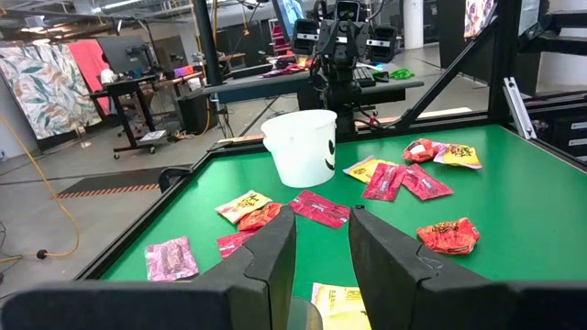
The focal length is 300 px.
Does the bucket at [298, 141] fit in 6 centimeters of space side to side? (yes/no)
No.
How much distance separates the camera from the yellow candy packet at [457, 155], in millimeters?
529
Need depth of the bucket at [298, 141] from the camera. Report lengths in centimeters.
50.8
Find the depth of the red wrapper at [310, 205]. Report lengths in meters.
0.493
